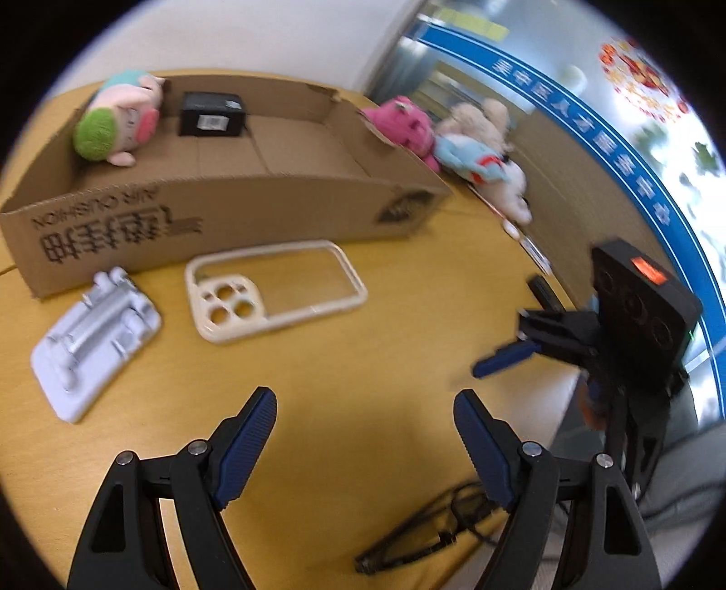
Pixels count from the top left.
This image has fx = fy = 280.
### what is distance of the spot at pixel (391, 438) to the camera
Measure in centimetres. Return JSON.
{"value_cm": 19.6}

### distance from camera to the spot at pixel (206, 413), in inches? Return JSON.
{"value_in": 5.8}

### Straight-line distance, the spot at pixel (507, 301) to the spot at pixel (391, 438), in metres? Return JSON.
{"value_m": 0.309}

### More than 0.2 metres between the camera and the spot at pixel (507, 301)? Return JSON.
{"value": true}

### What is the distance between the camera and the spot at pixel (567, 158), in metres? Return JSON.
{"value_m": 0.516}

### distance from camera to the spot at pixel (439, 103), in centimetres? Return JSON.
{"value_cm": 75.3}

